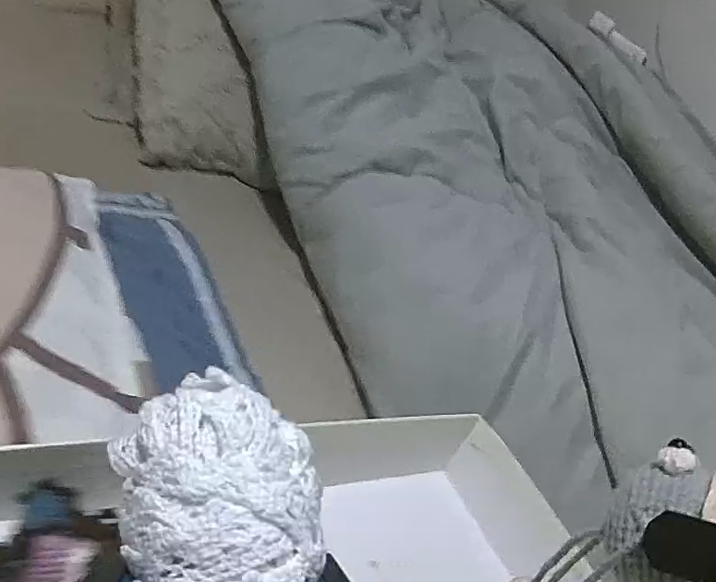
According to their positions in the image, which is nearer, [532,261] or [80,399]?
[80,399]

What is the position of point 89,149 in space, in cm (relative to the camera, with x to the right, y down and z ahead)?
(-26.3, -15.0, 65.2)

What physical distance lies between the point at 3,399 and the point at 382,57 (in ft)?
1.619

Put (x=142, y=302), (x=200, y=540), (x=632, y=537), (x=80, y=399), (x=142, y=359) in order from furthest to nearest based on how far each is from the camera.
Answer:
(x=142, y=302)
(x=142, y=359)
(x=80, y=399)
(x=632, y=537)
(x=200, y=540)

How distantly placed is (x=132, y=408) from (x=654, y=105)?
0.658 meters

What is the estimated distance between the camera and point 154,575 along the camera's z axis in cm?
11.5

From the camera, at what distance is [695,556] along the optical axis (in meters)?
0.160

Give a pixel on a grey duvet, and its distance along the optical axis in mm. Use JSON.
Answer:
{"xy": [505, 151], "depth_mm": 640}

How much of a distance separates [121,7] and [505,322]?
70.4cm

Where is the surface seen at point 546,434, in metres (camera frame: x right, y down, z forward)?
(0.122, 0.087, 0.424)

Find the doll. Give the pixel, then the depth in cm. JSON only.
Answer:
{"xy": [658, 506], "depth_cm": 19.1}

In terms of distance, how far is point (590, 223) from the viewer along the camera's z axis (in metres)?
0.563

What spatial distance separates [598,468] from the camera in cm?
40.2

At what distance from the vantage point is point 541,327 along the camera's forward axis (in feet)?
1.558

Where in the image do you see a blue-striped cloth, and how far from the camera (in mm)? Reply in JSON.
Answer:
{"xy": [168, 289], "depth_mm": 469}

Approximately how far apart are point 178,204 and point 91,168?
9.3 centimetres

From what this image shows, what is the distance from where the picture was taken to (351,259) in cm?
54.9

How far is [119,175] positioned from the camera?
2.064 feet

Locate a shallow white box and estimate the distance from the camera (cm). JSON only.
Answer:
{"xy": [482, 474], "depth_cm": 42.3}

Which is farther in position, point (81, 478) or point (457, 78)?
point (457, 78)

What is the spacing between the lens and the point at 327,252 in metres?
0.571
